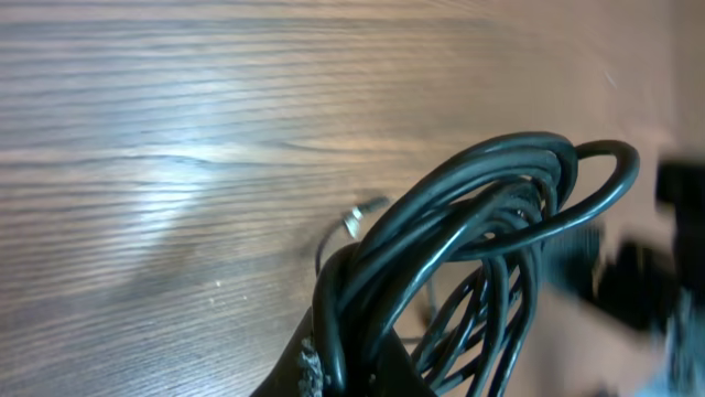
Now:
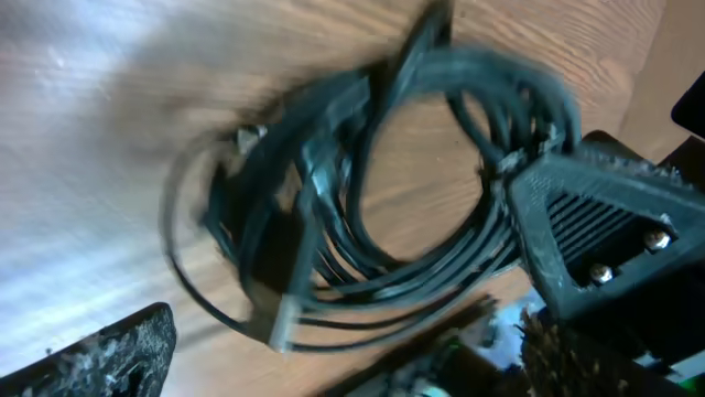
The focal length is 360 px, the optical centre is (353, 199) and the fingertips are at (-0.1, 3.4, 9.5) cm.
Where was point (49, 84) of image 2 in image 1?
[213, 299]
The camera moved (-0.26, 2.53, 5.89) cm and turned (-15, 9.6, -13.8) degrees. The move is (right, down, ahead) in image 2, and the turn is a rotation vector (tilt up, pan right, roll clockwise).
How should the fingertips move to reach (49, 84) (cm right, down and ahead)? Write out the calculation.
Match in image 1: (213, 299)
Lens distortion: small
Without the rotation = (213, 299) rotated by (15, -9.6, 13.8) degrees = (133, 162)
Parallax in x = 133 - 49 = 84 px
Pixels from centre = 133 - 353 = -220 px
Depth = (focal length * move right - pixels from centre * move ahead) / parallax = (360 * (-0.26) - (-220) * 5.89) / 84 = (-93.6 - (-1295.8)) / 84 = 1202.2 / 84 = 14.3 cm
Right of the camera ~ -12.3 cm
Down from the camera ~ -4.7 cm
Offset = (right, down, depth) - fingertips = (-12.3, -4.7, 14.3) - (-0.1, 3.4, 9.5) = (-12.2, -8.1, 4.8) cm
Between the fingers? no
